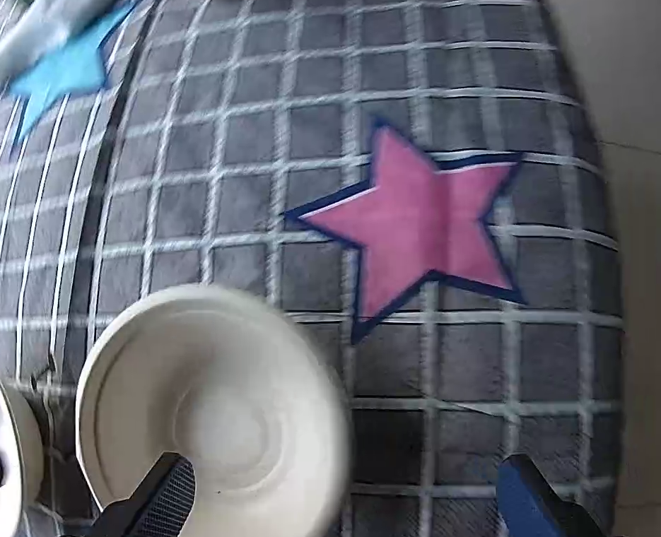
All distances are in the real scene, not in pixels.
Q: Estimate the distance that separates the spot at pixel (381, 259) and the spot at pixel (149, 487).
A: 16.2 cm.
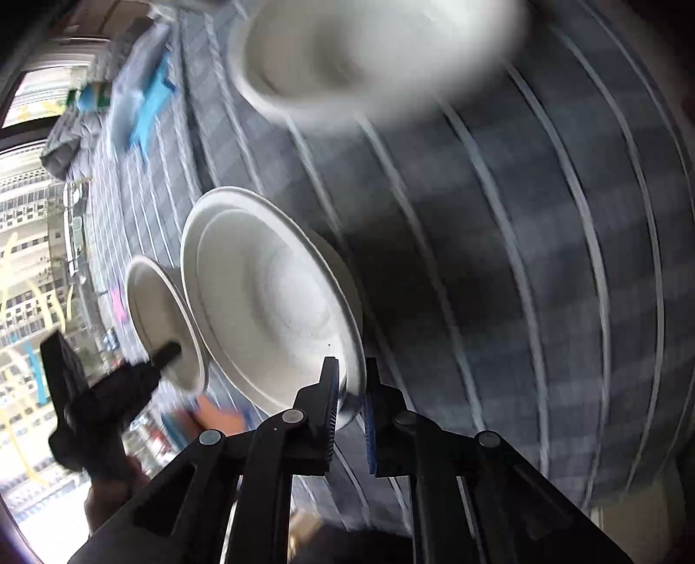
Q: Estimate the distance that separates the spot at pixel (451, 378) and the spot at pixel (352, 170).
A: 12.7 cm.
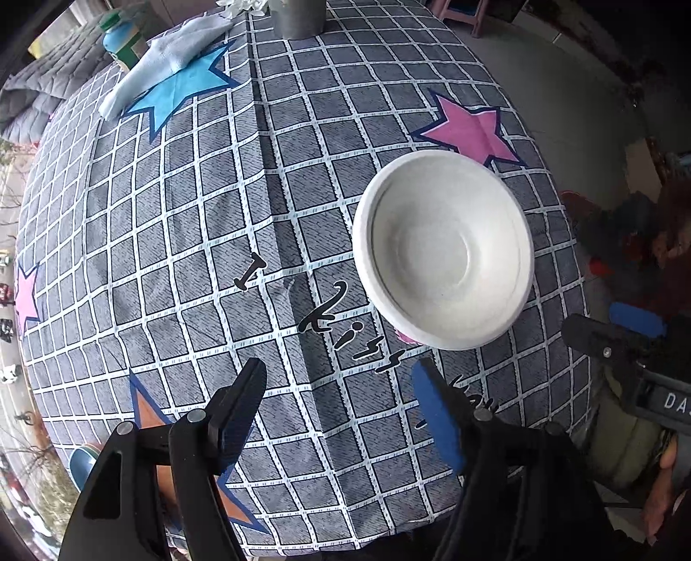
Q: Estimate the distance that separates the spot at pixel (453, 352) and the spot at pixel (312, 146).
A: 24.8 cm.
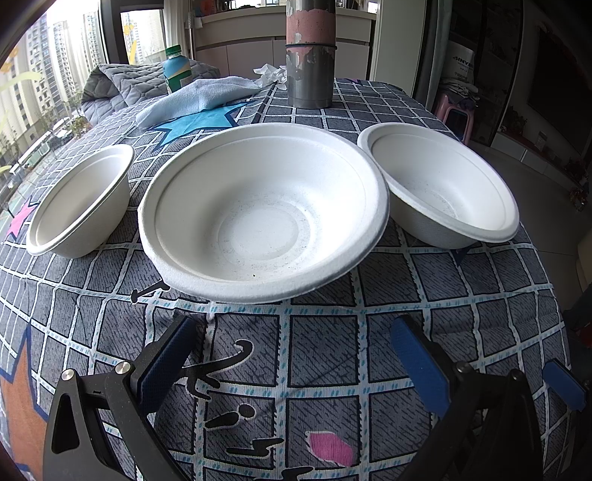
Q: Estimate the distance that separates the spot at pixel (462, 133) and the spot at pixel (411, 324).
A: 176.2 cm.
